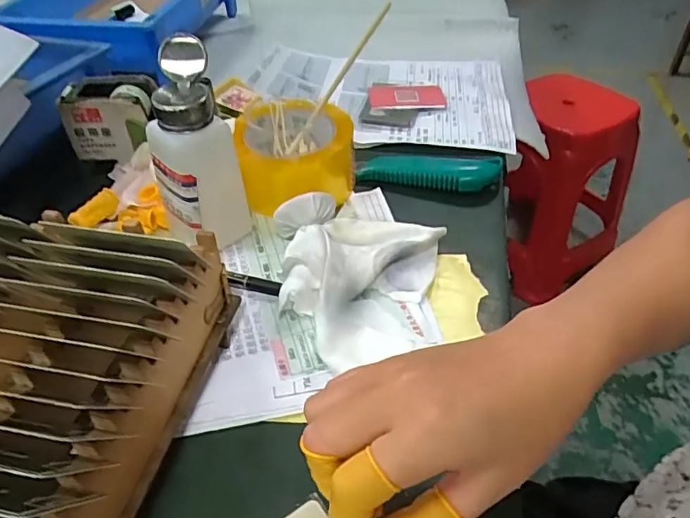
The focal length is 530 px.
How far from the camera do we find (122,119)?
18.73 inches

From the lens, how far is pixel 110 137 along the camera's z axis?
48.8 centimetres

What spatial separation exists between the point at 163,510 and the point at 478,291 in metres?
0.25

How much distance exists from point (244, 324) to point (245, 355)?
2.8cm

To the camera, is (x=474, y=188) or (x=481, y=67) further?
(x=481, y=67)

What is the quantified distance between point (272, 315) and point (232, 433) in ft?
0.30

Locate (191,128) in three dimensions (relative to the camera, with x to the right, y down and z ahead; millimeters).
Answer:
(-106, -91, 371)

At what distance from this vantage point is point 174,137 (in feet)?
1.21

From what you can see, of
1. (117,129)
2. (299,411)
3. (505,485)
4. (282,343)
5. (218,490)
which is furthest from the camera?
(117,129)

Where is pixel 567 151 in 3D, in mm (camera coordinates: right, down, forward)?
(463, -223, 1110)

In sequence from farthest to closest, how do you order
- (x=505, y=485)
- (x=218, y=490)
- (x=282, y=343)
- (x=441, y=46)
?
(x=441, y=46), (x=282, y=343), (x=218, y=490), (x=505, y=485)

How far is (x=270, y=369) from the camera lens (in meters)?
0.35

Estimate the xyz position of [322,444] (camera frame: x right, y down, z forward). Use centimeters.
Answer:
(-1.0, 8.1, 23.4)

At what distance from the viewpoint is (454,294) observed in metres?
0.40

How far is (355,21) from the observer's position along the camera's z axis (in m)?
0.84

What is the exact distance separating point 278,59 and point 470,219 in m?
0.33

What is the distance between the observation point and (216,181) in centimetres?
40.8

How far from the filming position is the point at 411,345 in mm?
343

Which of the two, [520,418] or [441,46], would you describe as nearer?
[520,418]

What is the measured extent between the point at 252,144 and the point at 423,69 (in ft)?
0.90

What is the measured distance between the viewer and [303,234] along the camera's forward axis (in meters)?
0.41

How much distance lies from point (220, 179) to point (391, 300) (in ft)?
0.52

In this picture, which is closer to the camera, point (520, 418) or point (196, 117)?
point (520, 418)
